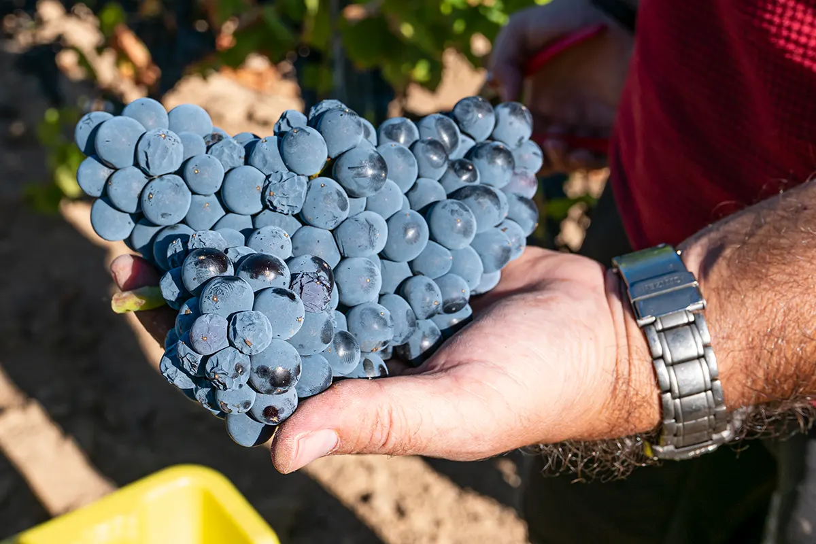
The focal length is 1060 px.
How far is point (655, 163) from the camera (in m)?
0.442
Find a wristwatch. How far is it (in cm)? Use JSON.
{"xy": [677, 351], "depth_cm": 36.5}
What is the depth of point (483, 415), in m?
0.343
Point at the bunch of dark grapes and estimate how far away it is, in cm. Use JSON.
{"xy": [310, 241], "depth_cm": 34.8}
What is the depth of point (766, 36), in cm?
37.3
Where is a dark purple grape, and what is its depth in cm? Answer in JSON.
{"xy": [360, 171], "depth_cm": 34.9}
